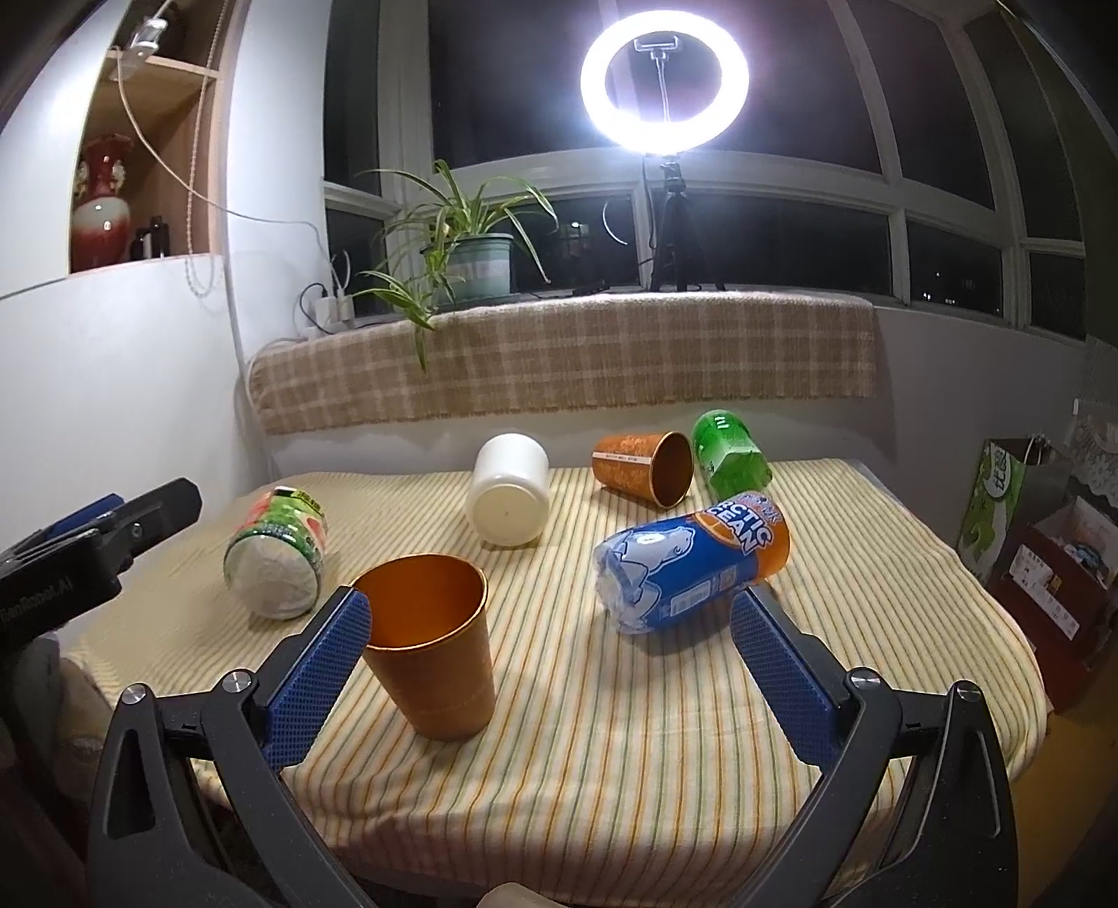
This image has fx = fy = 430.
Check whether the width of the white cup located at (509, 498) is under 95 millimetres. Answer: yes
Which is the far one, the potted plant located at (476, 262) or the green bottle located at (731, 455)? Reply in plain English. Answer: Between the potted plant located at (476, 262) and the green bottle located at (731, 455), the object deeper in the scene is the potted plant.
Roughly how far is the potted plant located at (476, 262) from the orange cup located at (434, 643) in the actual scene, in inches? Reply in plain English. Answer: The potted plant located at (476, 262) and the orange cup located at (434, 643) are 22.7 inches apart.
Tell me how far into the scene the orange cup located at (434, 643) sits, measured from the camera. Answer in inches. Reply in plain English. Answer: The z-distance from the camera to the orange cup located at (434, 643) is 6.1 inches.
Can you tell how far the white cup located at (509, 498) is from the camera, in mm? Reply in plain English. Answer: The distance from the camera to the white cup located at (509, 498) is 341 millimetres.
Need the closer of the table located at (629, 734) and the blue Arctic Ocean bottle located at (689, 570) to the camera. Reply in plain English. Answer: Checking the table located at (629, 734) against the blue Arctic Ocean bottle located at (689, 570), the one with less depth is the table.
